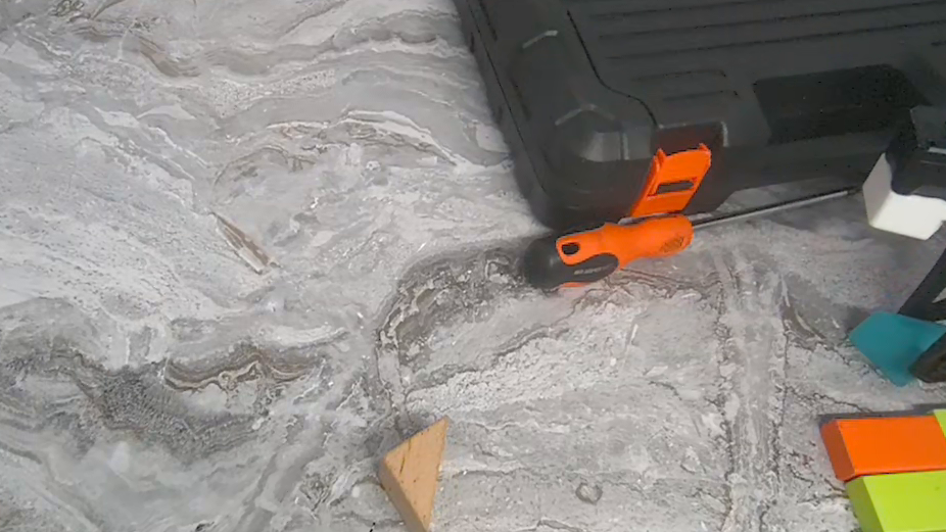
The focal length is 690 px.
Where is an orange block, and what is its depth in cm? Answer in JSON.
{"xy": [874, 446], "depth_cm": 37.4}
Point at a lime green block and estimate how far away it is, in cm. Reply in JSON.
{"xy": [929, 501], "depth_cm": 36.1}
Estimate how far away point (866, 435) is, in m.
0.377
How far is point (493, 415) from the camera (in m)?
0.380
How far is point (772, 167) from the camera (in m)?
0.418
